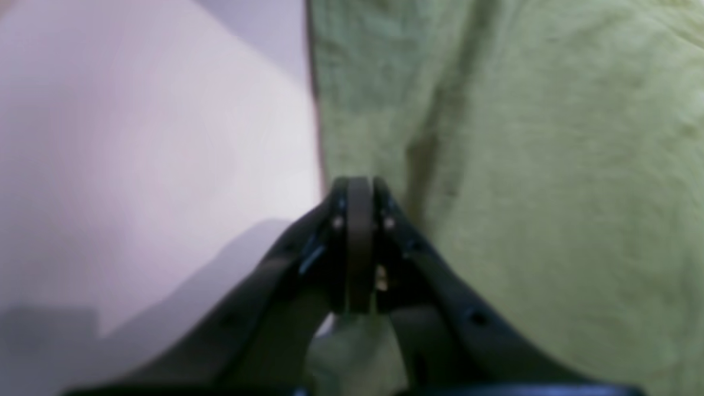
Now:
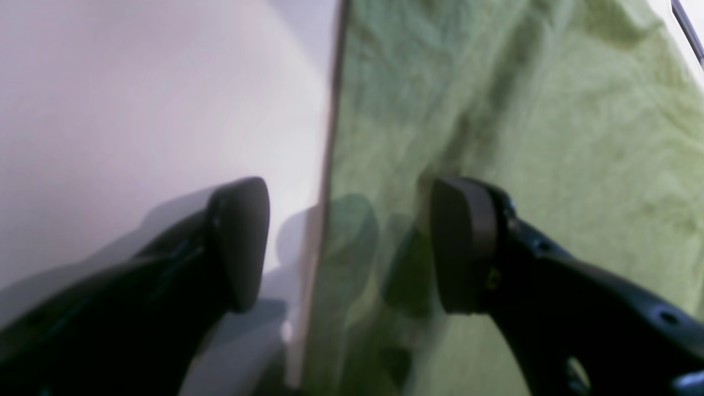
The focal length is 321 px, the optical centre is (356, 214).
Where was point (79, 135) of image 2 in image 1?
[163, 164]
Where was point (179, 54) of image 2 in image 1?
[214, 97]
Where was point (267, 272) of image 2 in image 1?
hidden
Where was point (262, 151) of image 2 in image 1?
[282, 152]
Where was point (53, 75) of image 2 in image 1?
[142, 130]
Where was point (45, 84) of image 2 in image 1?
[138, 137]
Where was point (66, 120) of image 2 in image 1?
[154, 157]
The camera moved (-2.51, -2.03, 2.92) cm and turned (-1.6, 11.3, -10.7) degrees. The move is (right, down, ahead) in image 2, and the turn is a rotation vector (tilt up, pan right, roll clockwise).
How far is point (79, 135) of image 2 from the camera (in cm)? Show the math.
Same point in image 1: (163, 164)
Lens distortion: small
Without the rotation = (163, 164) rotated by (1.6, -11.3, 10.7) degrees = (79, 99)
Parallax in y = 99 - 135 = -36 px
Pixels from centre = 99 - 214 = -115 px
Depth = (focal length · move down - pixels from centre · move ahead) / parallax = (321 · (-2.03) - (-115) · 2.92) / (-36) = (-651.63 - (-335.8)) / (-36) = -315.83 / (-36) = 8.8 cm
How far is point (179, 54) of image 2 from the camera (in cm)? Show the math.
Same point in image 1: (214, 97)
Lens distortion: small
Without the rotation = (214, 97) rotated by (1.6, -11.3, 10.7) degrees = (157, 39)
Parallax in x = 157 - 179 = -22 px
Pixels from centre = 157 - 356 = -199 px
Depth = (focal length · move right - pixels from centre · move ahead) / parallax = (321 · (-2.51) - (-199) · 2.92) / (-22) = (-805.71 - (-581.08)) / (-22) = -224.63 / (-22) = 10.2 cm
